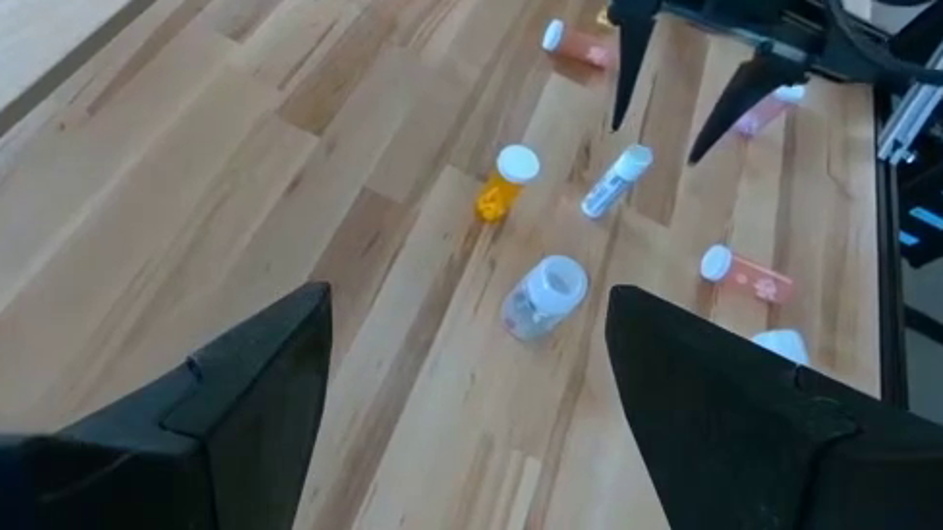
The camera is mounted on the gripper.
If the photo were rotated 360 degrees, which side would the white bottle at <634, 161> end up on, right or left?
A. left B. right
B. right
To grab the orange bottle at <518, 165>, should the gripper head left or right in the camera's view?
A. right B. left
A. right
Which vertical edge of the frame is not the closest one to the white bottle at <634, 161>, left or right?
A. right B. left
B. left
